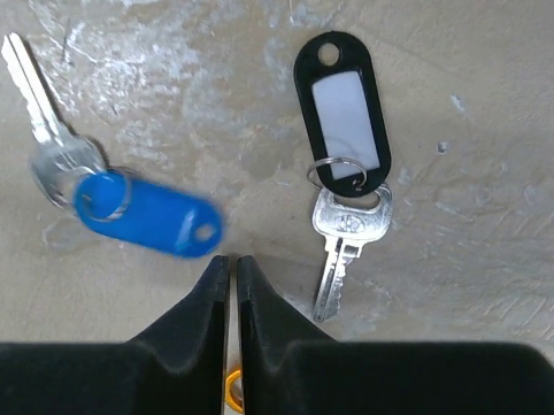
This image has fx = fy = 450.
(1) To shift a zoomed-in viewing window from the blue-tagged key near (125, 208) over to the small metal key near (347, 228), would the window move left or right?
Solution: Right
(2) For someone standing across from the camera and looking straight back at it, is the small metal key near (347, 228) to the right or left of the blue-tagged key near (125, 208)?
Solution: Left
